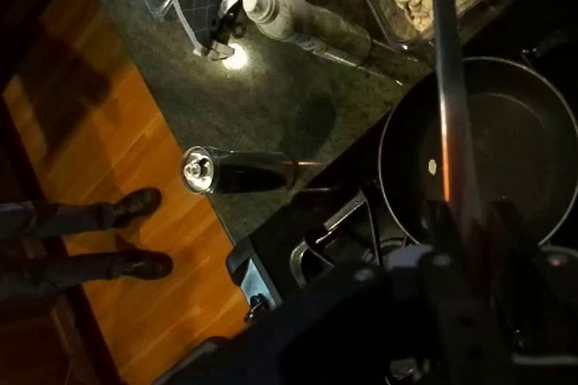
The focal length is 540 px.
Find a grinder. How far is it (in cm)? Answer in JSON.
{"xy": [246, 171], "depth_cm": 66.5}
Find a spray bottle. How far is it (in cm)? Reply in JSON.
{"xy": [312, 29], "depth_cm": 57.7}
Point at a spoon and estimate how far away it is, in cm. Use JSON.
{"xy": [451, 77], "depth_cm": 15.9}
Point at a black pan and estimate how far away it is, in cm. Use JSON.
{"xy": [520, 144], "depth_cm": 54.0}
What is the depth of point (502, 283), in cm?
14.8
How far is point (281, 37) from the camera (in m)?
0.562
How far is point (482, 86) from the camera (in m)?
0.549
